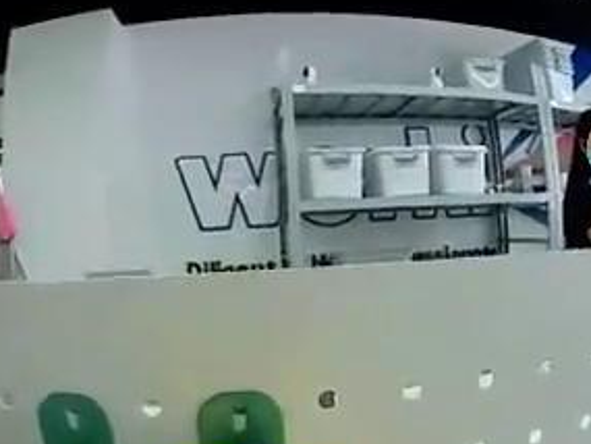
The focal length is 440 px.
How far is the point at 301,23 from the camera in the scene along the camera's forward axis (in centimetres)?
268.7

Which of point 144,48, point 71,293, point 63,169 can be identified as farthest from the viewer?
point 144,48

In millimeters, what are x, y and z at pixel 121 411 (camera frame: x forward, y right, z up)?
(113, -50, -56)

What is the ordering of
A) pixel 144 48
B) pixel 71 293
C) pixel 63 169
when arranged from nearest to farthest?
pixel 71 293 < pixel 63 169 < pixel 144 48

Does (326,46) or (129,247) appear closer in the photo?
(129,247)

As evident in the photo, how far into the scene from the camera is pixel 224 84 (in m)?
2.599

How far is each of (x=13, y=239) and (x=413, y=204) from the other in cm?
226.7

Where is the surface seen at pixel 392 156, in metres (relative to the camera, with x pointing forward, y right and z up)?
(2.153, 0.493, 0.328)

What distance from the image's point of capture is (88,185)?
2.342 m

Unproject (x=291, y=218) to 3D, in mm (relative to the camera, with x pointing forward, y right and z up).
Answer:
(2087, -19, 15)

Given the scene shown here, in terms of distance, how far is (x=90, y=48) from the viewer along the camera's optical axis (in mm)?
2417

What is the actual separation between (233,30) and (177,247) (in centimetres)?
144.0

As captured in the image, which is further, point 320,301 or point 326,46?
point 326,46

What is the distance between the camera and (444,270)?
0.398 feet

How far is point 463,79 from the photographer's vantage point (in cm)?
241.1

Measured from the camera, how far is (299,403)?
117 mm

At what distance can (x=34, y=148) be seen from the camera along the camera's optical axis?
90.39 inches

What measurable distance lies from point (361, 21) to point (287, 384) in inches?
118.44

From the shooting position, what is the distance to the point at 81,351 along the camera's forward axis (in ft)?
0.367

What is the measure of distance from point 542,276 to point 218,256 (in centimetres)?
247.9

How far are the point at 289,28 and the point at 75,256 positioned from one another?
1956mm

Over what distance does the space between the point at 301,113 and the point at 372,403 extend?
2412mm

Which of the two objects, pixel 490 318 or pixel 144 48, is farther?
pixel 144 48
